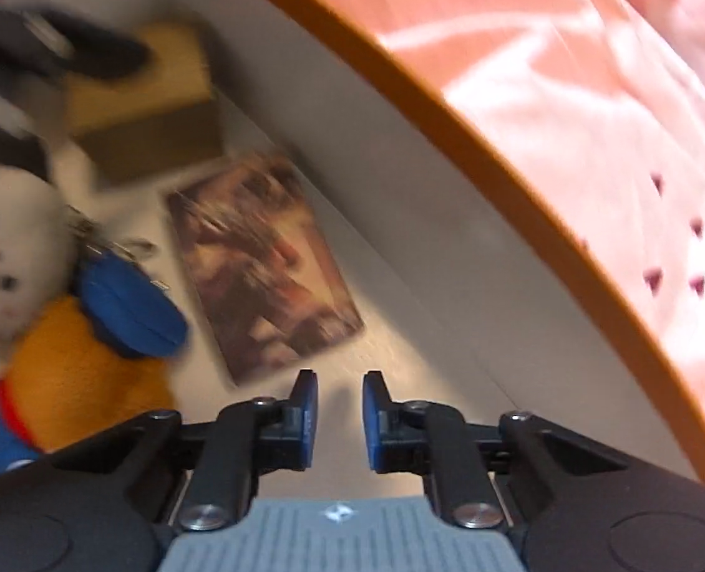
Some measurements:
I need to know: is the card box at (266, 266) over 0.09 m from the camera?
yep
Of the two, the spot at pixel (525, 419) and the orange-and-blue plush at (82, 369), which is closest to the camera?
spot at pixel (525, 419)
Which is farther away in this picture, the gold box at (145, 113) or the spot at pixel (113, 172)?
spot at pixel (113, 172)
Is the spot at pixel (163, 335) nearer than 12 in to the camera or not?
yep
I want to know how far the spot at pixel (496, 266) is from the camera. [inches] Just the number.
5.3
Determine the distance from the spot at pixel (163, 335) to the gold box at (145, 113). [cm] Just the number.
8.4
